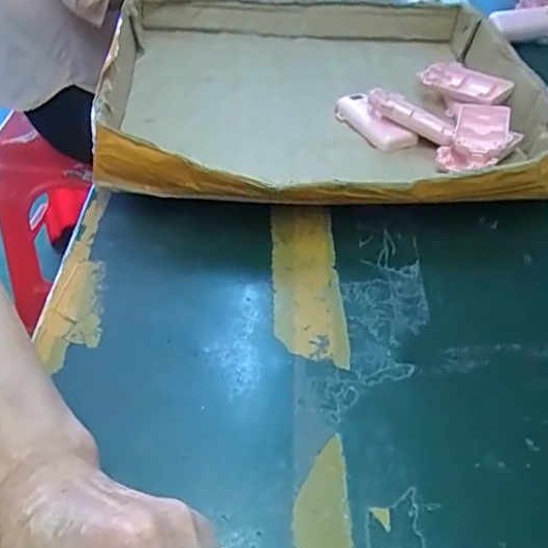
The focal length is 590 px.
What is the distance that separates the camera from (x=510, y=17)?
0.84 m

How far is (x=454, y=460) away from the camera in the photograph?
0.34 meters

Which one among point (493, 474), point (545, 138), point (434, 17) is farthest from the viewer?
point (434, 17)

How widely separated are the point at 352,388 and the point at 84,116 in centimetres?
74.7

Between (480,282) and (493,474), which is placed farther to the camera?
(480,282)

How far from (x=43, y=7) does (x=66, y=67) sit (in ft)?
0.28

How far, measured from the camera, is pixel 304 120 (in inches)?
24.72

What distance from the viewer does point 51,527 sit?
220 mm

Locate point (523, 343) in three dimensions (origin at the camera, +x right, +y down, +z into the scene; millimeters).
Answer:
(169, 47, 407)

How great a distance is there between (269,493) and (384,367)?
0.12m

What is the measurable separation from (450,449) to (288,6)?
24.02 inches

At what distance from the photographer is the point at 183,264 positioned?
45.2 centimetres

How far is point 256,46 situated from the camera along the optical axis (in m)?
0.73

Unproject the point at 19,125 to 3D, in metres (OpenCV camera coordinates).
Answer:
(-0.456, -0.266, 1.050)

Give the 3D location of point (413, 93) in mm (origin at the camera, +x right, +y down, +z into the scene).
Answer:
(156, -203, 666)

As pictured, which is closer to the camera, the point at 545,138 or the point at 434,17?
the point at 545,138

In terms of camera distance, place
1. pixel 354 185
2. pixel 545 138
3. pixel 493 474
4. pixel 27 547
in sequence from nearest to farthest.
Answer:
1. pixel 27 547
2. pixel 493 474
3. pixel 354 185
4. pixel 545 138

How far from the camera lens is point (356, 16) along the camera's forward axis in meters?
0.76

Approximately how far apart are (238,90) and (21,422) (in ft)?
1.59

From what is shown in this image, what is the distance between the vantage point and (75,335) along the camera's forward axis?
391mm

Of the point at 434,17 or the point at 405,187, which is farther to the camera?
the point at 434,17

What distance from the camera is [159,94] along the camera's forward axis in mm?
645

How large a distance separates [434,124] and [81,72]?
570 millimetres
